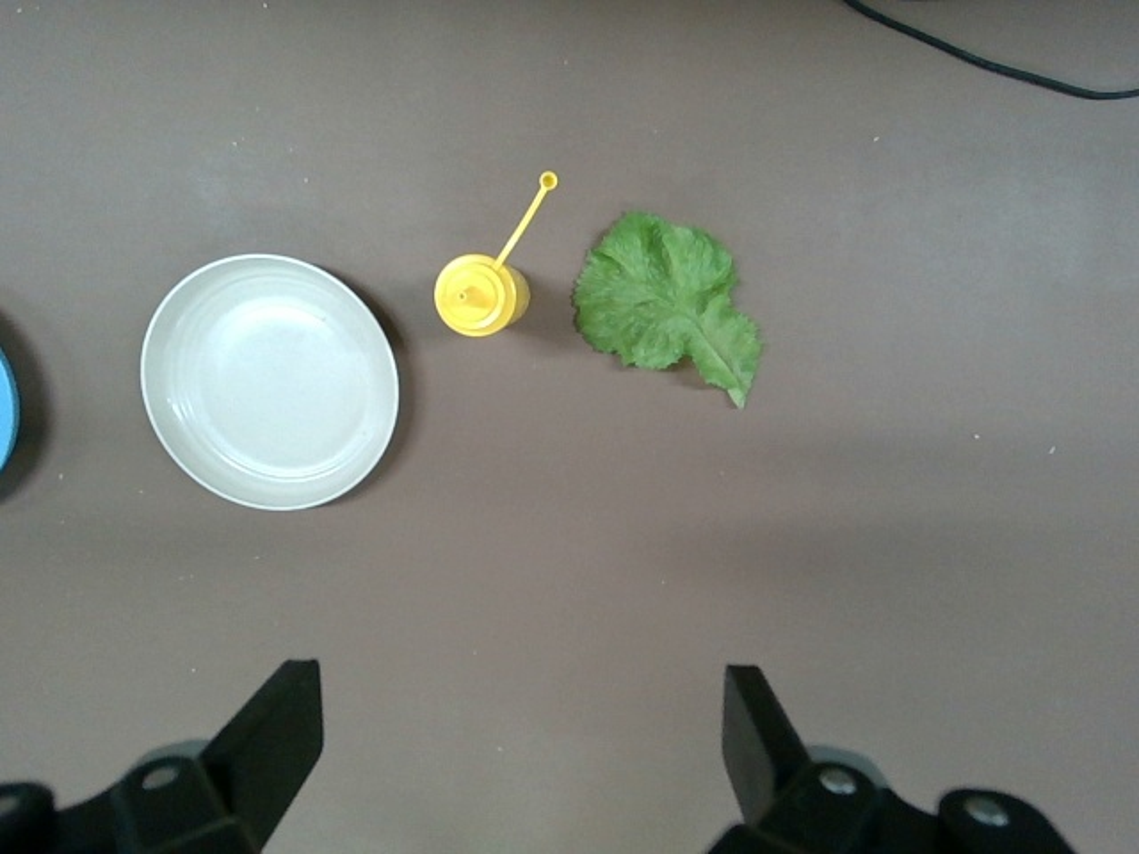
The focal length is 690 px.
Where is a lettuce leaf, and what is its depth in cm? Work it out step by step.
Location: (654, 306)
Opposite edges: (583, 268), (759, 333)
Apparent span = sqrt((759 - 583)^2 + (333 - 268)^2) = 188 px
Real span ≈ 14.5 cm
Depth = focal length * real span / apparent span = 690 * 14.5 / 188 = 53.2 cm
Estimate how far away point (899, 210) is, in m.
0.525
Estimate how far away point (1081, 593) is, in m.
0.584
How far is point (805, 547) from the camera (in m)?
0.576
